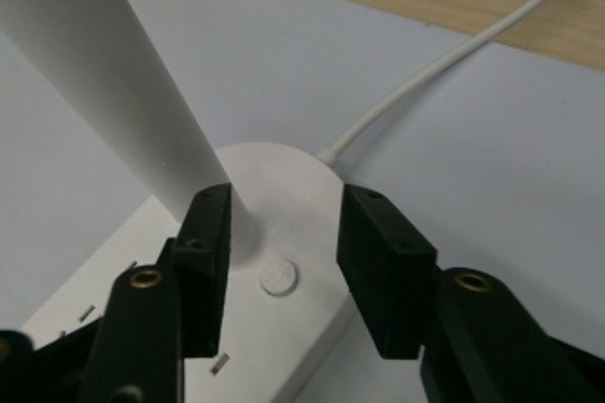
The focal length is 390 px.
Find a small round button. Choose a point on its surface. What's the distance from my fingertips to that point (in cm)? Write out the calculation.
Where the fingertips would meet: at (277, 208), depth ~ 11.2 cm
Small round button: at (279, 277), depth ~ 14.5 cm
Ahead = object depth - fingertip depth = 14.5 - 11.2 = 3.3 cm
Right of the fingertips ~ 0.3 cm
Down from the fingertips ~ 2.7 cm
Straight-line distance = sqrt(ahead**2 + right**2 + down**2) = sqrt(3.3**2 + 0.3**2 + 2.7**2) = 4.3 cm
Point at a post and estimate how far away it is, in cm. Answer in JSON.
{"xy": [100, 78], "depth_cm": 7.7}
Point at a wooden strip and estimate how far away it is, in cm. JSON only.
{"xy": [497, 4], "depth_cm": 23.1}
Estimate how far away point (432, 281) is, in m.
0.070
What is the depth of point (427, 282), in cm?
7.0
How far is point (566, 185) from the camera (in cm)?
16.4
